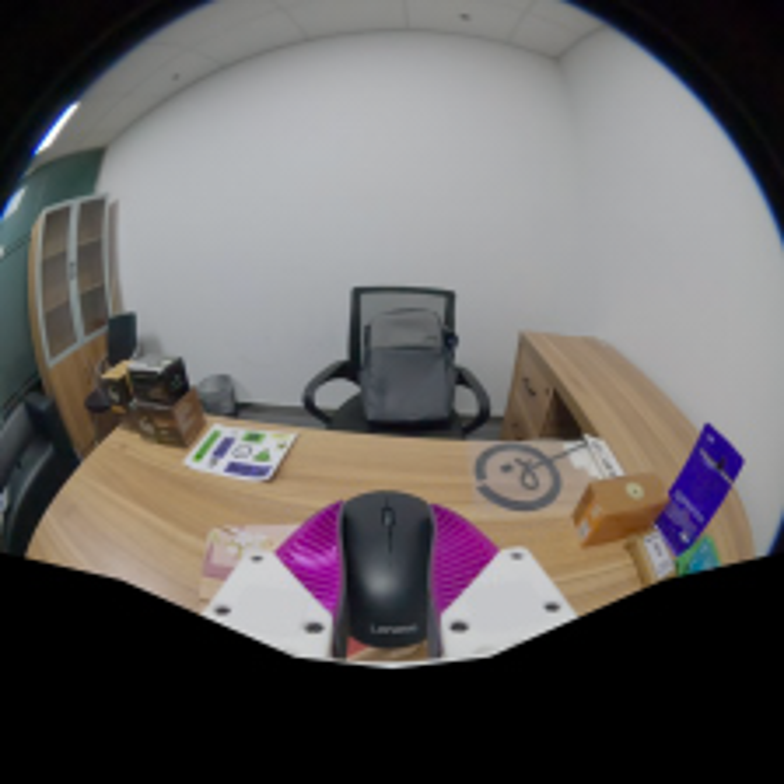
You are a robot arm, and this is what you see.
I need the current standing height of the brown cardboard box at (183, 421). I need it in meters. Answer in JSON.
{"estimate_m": 0.099}

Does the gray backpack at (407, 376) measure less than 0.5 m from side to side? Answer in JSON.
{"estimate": true}

